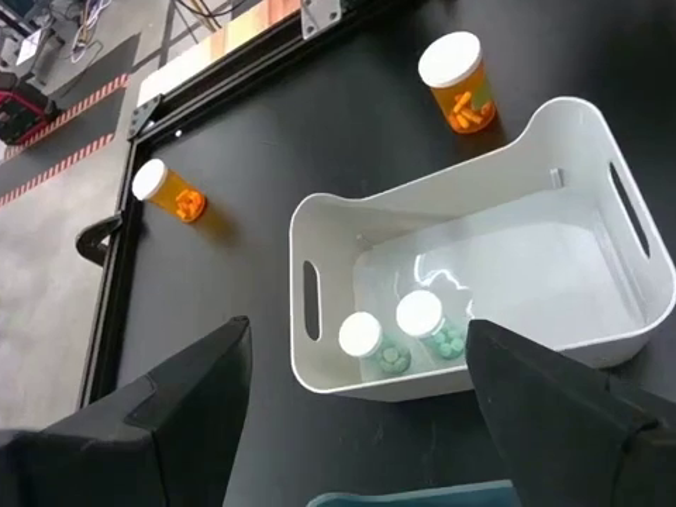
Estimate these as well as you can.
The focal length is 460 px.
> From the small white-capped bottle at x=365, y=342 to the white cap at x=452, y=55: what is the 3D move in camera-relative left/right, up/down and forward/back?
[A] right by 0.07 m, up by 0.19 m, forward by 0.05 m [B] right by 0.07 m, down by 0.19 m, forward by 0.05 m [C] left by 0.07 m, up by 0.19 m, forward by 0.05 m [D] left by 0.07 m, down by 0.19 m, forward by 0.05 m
[A]
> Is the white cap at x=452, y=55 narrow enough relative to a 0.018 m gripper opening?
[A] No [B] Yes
[A]
